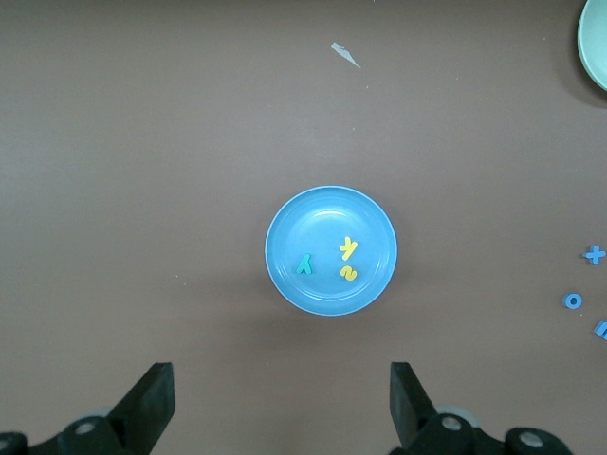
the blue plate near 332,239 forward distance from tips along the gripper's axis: 41 centimetres
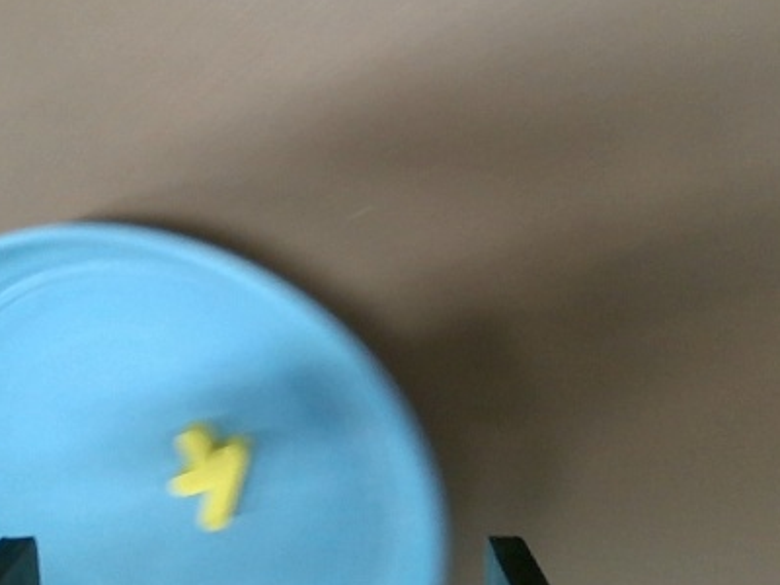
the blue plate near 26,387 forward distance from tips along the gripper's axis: 8 centimetres
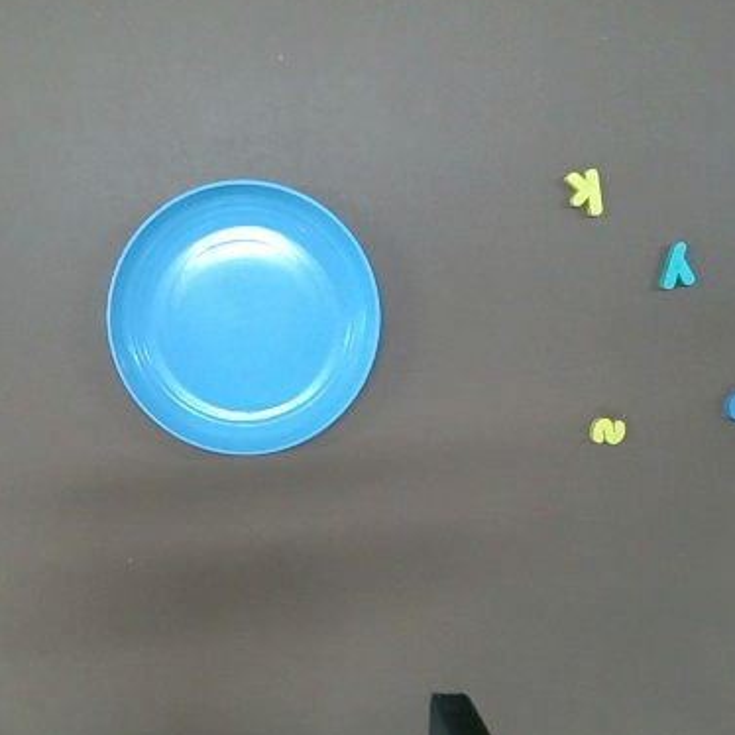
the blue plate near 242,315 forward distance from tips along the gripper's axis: 41 centimetres
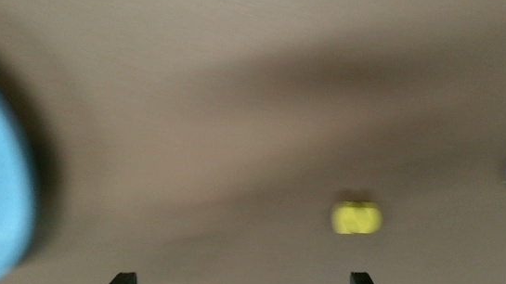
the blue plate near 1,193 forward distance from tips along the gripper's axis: 7 centimetres
